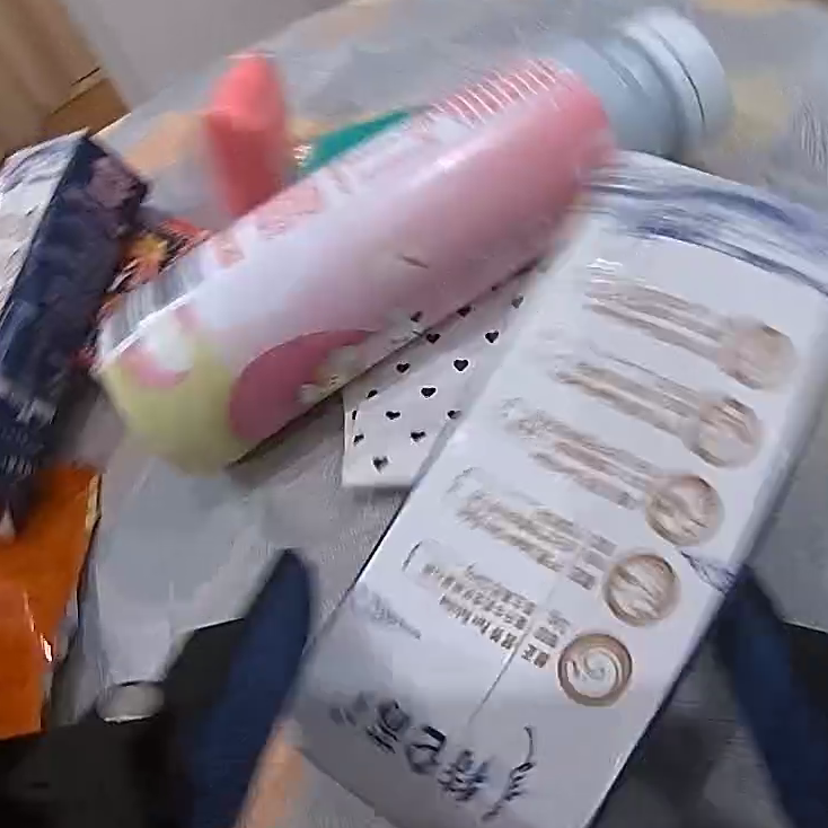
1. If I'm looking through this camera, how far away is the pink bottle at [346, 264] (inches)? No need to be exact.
around 6 in
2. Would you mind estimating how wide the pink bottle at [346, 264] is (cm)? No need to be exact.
around 4 cm
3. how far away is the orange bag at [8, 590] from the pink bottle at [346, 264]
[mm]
around 149 mm
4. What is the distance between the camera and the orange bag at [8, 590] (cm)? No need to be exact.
around 16 cm
